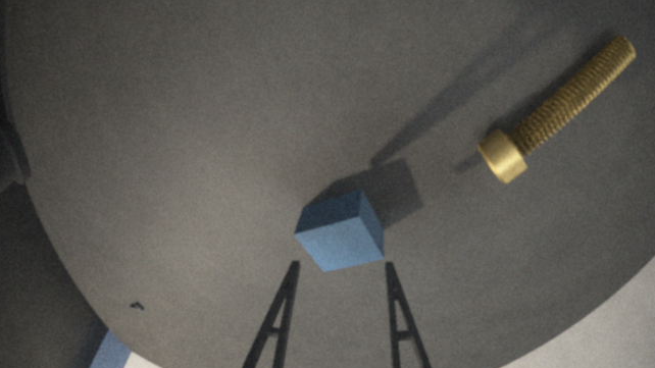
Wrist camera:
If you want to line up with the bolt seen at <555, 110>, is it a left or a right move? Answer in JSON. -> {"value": "right"}
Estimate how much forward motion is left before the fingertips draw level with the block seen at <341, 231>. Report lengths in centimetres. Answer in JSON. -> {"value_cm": 1.5}
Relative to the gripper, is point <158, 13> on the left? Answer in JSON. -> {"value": true}
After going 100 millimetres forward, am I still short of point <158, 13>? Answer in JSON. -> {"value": false}
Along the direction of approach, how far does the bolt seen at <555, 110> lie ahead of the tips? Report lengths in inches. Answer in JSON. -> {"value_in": 0.6}
